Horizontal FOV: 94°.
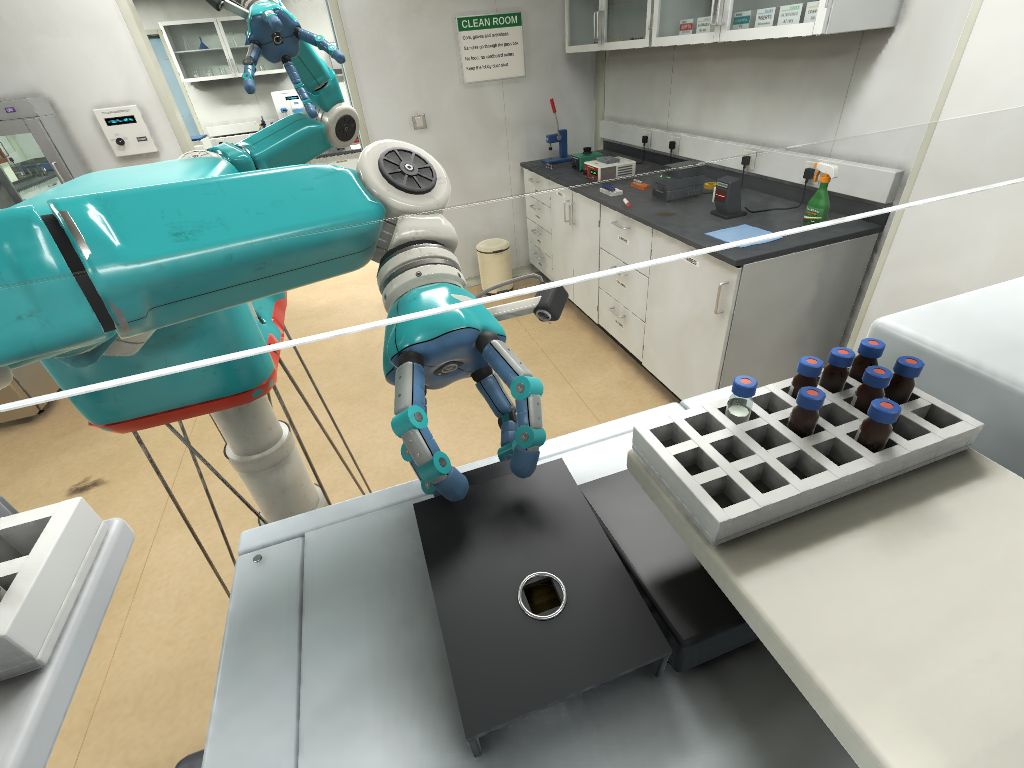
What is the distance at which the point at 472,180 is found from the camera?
3.472 meters

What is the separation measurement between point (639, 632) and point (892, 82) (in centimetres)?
225.8

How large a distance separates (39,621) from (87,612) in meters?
0.015

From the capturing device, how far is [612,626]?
0.228m

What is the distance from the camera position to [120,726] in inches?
55.26

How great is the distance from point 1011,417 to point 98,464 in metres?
3.216

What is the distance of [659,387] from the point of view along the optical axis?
8.292 feet

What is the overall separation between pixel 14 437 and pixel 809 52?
14.333ft

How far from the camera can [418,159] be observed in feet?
1.124

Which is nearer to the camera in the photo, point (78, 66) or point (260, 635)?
point (260, 635)

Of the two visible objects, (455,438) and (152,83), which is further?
(152,83)

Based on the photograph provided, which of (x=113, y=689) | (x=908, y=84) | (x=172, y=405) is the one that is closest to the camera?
(x=172, y=405)

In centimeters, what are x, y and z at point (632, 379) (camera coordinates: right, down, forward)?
(65.9, -2.5, 260.8)

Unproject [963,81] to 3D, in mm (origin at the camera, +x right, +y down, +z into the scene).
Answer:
(1229, -824, 1298)

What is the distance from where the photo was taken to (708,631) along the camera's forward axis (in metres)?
0.226

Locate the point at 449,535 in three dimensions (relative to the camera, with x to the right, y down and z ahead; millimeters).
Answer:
(-35, 86, 271)

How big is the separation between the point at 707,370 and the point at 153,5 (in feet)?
24.273

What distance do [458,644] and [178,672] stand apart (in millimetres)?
1838

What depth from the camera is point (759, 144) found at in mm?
2265

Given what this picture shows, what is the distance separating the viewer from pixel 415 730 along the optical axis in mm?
229

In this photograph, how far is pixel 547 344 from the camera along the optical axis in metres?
2.993

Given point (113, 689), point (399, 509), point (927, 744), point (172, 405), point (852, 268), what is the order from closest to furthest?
point (927, 744) < point (399, 509) < point (172, 405) < point (113, 689) < point (852, 268)

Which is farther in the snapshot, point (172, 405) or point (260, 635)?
point (172, 405)
